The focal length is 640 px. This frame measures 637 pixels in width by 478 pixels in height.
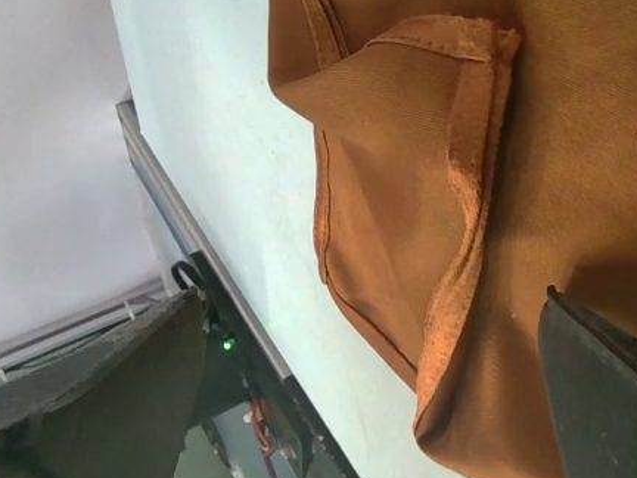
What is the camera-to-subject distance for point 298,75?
20.7 cm

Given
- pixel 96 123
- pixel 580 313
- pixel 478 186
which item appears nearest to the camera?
pixel 580 313

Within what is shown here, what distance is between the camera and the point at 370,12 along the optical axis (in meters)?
0.18

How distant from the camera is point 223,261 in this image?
49.6 cm

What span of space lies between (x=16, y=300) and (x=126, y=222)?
6.11 inches

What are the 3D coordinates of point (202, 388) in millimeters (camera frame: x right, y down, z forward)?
(-84, 110, 481)

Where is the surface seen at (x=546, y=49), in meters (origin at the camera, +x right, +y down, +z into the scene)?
(0.047, -0.039, 0.127)

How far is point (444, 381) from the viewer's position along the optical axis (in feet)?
0.62

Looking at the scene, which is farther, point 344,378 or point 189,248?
point 189,248

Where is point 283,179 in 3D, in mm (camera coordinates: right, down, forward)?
(-16, -28, 302)

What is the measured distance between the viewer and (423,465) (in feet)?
0.92

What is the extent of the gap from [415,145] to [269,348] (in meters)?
0.31

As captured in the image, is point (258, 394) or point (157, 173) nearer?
point (258, 394)

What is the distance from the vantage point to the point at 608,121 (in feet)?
0.39

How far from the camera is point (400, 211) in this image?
0.660ft

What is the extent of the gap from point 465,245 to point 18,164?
613 mm

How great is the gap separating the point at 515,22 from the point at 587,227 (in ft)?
0.15

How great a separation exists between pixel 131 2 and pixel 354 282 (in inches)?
11.74

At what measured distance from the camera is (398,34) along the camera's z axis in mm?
154

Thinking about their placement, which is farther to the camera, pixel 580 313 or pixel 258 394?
pixel 258 394

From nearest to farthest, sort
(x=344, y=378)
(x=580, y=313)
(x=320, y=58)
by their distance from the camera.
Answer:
(x=580, y=313) → (x=320, y=58) → (x=344, y=378)

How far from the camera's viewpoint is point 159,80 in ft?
1.50

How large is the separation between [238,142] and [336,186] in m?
0.12
